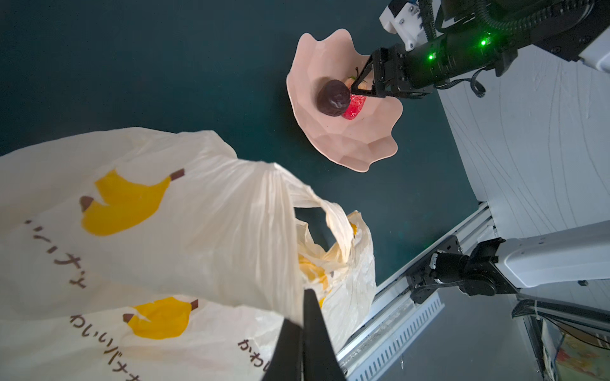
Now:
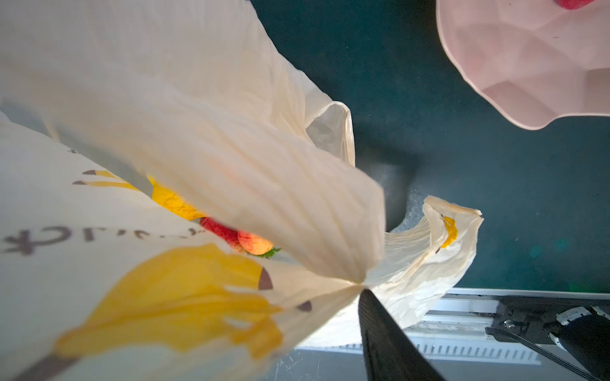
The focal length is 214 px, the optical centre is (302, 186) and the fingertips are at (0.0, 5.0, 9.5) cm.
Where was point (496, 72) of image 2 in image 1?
[338, 153]
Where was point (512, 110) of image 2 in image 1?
[353, 166]
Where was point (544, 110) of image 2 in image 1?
[364, 163]
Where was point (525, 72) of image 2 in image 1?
[348, 150]
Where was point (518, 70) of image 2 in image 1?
[345, 150]
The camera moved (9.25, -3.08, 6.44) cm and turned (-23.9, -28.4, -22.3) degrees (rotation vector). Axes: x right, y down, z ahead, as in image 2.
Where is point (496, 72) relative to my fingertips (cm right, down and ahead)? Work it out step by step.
Same point in image 1: (338, 153)
Lens distortion: small, but non-square pixels can throw off triangulation
Depth ≈ 18.8 cm
Right of the camera ≈ 17.1 cm
Down from the camera ≈ -9.4 cm
From the fingertips = (right, down, depth) − fingertips = (17.1, -9.4, 18.8) − (0.0, 5.0, 9.5) = (17.1, -14.4, 9.3) cm
Between the fingers? no
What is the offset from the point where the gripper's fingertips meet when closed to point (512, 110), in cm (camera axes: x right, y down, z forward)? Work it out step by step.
Same point in image 1: (353, 166)
Lens distortion: small, but non-square pixels can throw off triangulation
Depth ≈ 17.3 cm
Right of the camera ≈ 17.1 cm
Down from the camera ≈ -5.7 cm
From the fingertips = (right, down, depth) − fingertips = (17.1, -5.7, 17.3) − (0.0, 5.0, 9.5) = (17.1, -10.7, 7.8) cm
Between the fingers? no
